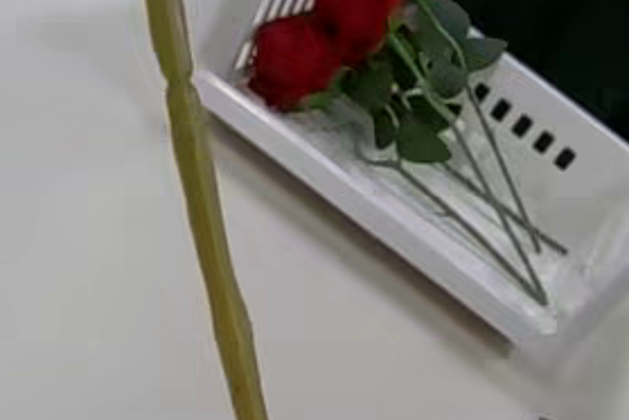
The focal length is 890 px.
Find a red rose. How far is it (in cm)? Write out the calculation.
Position in the image: (289, 62)
Endpoints: (250, 85), (325, 35)
Span in the image = √((325 − 250)² + (85 − 35)²) = 90 px
Actual span ≈ 7.2 cm
Distance = focal length × actual span ÷ span in the image = 890 × 7.2 ÷ 90 = 71.2 cm
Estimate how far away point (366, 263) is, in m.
0.647
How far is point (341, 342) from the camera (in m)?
0.561
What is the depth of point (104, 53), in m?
0.667
